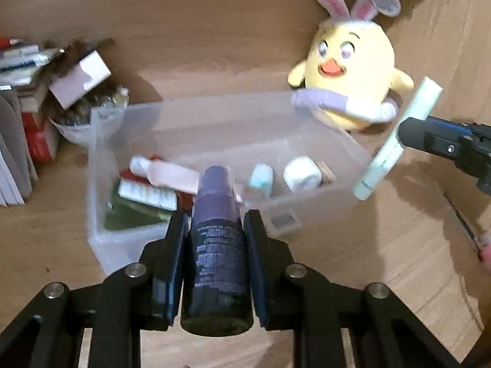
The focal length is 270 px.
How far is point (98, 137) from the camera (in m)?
0.247
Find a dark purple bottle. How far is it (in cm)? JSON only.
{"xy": [215, 294], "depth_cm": 8.0}
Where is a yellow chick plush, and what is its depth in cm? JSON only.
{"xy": [349, 72], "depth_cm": 34.1}
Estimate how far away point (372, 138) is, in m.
0.413
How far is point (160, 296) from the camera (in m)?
0.072
